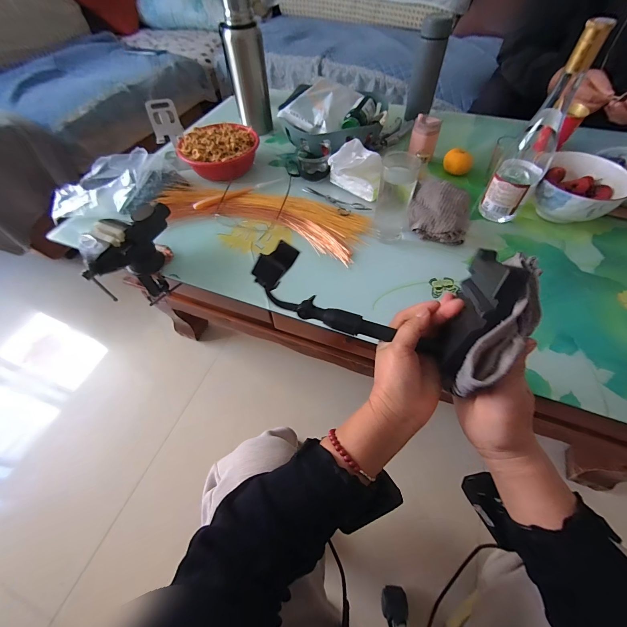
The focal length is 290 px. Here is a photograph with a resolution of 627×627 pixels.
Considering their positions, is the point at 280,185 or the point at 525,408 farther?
the point at 280,185

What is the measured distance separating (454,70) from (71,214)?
4.423 feet

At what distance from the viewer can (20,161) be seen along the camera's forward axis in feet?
2.851

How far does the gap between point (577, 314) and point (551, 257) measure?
123 mm

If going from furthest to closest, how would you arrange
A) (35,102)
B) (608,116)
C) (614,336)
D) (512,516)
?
(35,102)
(608,116)
(614,336)
(512,516)

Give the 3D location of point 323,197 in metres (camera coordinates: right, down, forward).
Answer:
(0.021, -0.240, 0.609)

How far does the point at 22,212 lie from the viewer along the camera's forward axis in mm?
894

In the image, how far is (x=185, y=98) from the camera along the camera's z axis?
1.271 meters

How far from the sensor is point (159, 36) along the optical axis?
1.413 m

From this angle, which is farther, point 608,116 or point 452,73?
point 452,73

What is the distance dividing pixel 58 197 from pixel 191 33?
142.8cm

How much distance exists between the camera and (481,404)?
0.267 metres

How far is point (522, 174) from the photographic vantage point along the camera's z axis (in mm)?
522

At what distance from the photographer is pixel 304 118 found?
25.76 inches

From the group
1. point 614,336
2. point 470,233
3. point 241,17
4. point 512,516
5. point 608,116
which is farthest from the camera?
point 608,116

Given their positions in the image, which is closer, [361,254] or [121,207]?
[361,254]

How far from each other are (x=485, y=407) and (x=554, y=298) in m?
0.292

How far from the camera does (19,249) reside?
93.3 centimetres

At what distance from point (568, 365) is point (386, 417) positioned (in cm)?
29.8

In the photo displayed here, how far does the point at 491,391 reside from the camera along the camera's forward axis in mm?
257

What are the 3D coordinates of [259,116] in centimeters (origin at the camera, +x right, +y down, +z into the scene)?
(-13.9, -50.8, 75.7)

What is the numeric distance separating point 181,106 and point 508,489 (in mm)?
1634

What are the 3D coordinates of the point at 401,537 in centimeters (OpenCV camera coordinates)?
(20.9, 52.9, 69.3)
